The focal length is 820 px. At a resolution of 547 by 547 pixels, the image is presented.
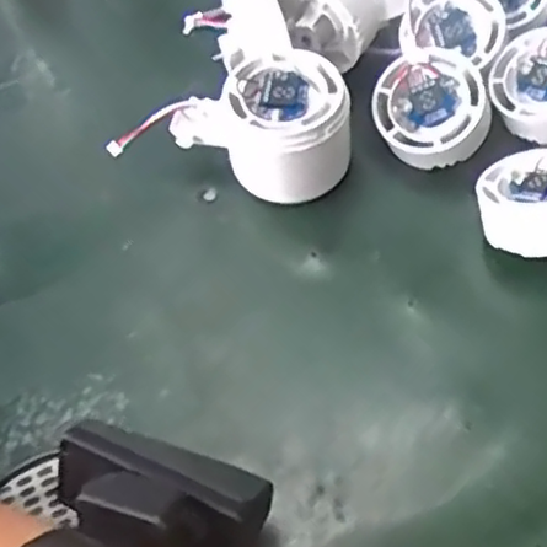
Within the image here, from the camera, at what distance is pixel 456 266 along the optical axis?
0.37 m

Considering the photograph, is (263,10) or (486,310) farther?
(263,10)

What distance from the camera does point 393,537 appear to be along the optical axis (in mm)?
305

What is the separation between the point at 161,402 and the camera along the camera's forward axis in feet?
1.14

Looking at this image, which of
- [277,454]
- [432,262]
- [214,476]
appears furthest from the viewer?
[432,262]

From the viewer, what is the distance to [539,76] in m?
0.40

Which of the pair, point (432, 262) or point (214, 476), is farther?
point (432, 262)

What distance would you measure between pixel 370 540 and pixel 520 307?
4.67 inches

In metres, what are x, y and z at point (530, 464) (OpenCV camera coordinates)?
(0.098, 0.072, 0.313)

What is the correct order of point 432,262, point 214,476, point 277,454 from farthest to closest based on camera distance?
1. point 432,262
2. point 277,454
3. point 214,476

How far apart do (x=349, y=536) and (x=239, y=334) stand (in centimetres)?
9.9

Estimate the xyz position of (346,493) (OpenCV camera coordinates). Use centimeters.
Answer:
(2.8, 8.3, 31.8)

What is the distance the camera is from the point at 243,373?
356 millimetres

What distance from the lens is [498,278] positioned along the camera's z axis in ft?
1.19

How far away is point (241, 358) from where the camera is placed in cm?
35.9

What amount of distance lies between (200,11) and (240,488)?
0.986 feet

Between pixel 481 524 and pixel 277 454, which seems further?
pixel 277 454

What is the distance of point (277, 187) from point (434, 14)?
0.13 metres

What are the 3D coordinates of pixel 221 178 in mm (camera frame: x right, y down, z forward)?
(-25, -47, 405)

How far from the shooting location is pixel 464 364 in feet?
1.12

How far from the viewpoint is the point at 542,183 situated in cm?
35.7

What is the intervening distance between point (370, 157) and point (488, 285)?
0.10m

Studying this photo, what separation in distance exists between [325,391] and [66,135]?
7.49 inches
